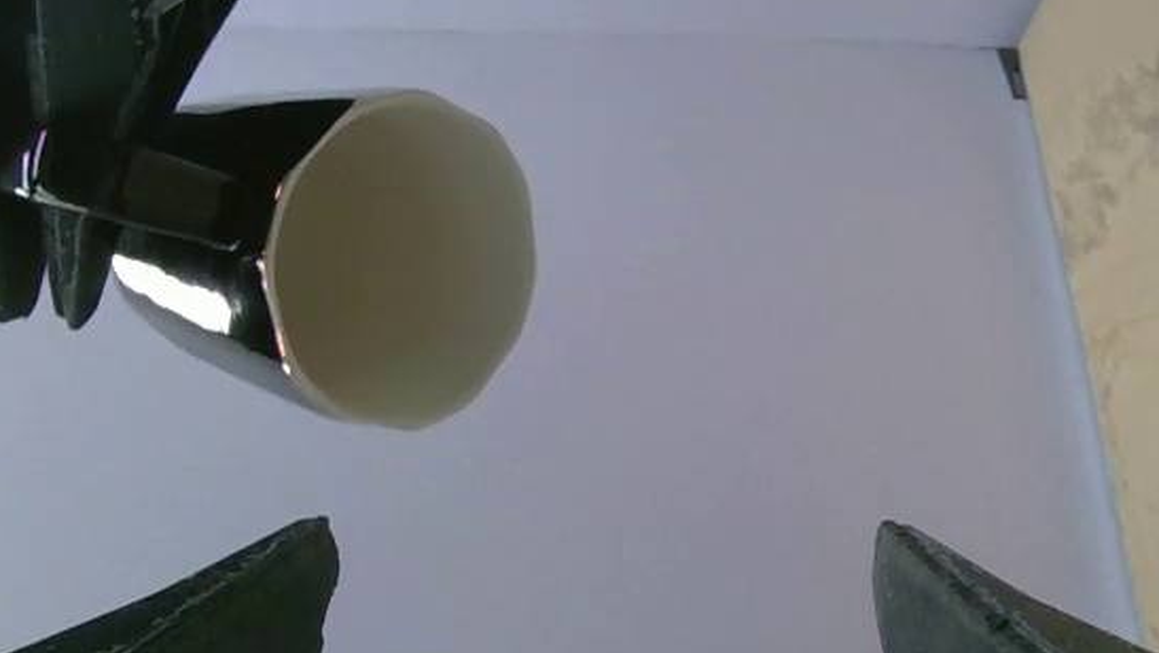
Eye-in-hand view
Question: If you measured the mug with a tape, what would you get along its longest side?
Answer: approximately 9.6cm

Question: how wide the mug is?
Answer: approximately 6.4cm

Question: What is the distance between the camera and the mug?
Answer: approximately 19.7cm

